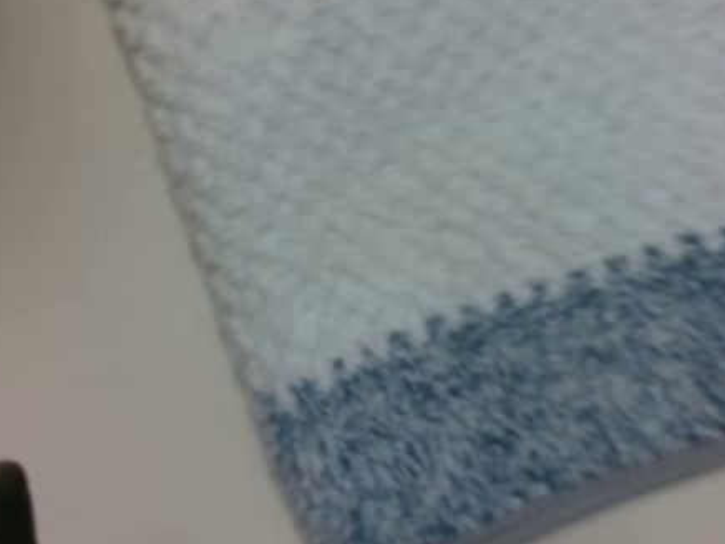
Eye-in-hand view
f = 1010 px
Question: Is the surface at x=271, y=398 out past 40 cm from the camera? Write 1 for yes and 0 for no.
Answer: 0

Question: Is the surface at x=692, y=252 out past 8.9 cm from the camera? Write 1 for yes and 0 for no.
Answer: 1

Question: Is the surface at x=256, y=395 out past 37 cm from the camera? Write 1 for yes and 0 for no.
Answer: 0

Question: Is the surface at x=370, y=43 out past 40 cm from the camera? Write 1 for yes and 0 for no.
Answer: 0

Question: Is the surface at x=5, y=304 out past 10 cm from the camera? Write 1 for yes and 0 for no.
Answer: 1

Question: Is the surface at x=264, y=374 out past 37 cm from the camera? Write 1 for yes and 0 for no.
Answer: 0

